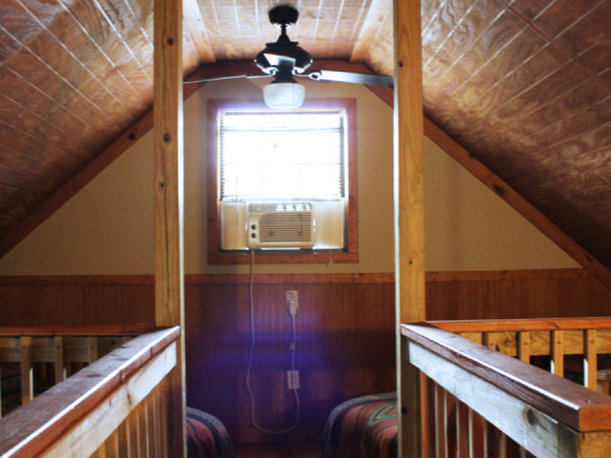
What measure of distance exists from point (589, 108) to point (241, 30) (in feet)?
6.43

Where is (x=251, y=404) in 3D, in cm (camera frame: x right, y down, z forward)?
(-38, 124, 376)

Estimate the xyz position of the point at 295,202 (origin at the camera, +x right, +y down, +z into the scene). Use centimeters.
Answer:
(-7, -18, 383)

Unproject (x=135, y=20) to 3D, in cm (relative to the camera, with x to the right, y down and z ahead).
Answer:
(-86, -105, 271)

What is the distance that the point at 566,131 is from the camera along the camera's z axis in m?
2.88

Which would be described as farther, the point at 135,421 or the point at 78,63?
the point at 78,63

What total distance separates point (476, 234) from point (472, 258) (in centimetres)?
18

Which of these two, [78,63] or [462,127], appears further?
[462,127]

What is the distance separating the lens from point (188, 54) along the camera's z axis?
11.5ft

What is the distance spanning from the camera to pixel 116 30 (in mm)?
2662

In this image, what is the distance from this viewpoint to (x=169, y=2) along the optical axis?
7.22ft

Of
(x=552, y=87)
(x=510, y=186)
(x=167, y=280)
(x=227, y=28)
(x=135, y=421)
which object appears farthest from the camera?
(x=510, y=186)

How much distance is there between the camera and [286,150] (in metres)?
3.93

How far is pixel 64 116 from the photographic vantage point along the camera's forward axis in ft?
9.73

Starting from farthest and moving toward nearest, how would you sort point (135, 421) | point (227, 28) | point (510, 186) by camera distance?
point (510, 186)
point (227, 28)
point (135, 421)

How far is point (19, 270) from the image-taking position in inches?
148

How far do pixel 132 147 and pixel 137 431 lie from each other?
260cm

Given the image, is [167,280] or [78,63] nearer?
[167,280]

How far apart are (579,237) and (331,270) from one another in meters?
1.72

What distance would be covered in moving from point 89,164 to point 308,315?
1.88 m

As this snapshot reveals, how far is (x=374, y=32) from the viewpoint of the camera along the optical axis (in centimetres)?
336

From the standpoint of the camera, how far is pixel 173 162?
213 centimetres

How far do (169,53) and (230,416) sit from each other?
2.57m
